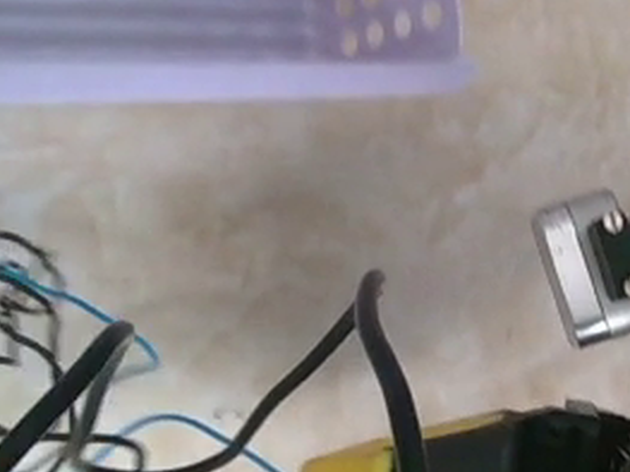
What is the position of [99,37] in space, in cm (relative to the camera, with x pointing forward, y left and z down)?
(33.6, 7.2, -6.7)

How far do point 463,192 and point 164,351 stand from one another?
6.38 inches

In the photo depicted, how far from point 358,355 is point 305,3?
0.143m

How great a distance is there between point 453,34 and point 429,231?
0.113 meters

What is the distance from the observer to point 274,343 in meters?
0.366

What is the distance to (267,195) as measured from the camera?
37.1cm

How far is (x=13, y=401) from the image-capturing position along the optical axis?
310 millimetres

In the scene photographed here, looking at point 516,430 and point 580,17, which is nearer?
point 516,430

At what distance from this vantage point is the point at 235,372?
0.356m

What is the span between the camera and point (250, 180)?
1.204 ft

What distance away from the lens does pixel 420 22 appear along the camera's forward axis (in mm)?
338

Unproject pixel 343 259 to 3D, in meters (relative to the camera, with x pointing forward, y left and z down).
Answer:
(0.388, -0.012, 0.010)

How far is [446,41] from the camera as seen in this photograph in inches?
12.88

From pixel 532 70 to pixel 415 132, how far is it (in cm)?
8.8

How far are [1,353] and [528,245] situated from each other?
0.250m

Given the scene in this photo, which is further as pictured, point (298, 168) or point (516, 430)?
point (298, 168)

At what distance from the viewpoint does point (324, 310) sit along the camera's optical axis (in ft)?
1.250

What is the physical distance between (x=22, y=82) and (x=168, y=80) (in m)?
0.038

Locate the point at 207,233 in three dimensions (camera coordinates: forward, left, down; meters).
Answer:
(0.355, 0.039, -0.001)

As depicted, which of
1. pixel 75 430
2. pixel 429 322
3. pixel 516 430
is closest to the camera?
pixel 516 430

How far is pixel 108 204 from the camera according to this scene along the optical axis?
0.335 m

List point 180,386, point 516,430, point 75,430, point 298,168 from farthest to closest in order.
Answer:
point 298,168, point 180,386, point 75,430, point 516,430
